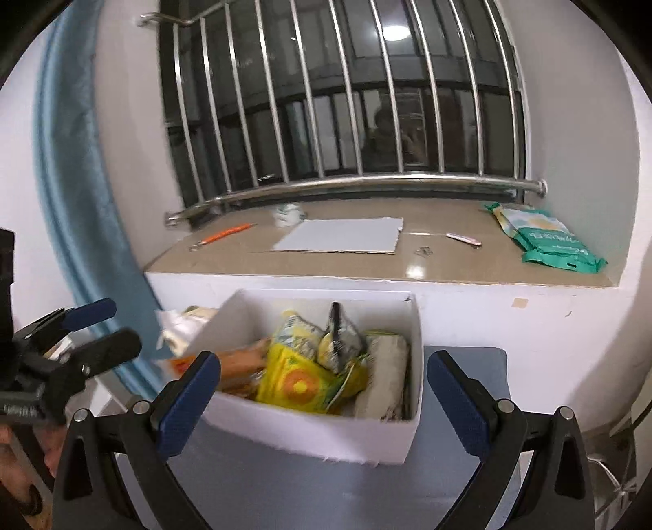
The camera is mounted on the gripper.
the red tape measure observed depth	not in the image
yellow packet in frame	Y
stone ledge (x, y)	(x=366, y=261)
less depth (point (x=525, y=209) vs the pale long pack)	the pale long pack
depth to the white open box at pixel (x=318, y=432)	212 millimeters
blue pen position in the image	not in the image
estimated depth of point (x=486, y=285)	330 millimeters
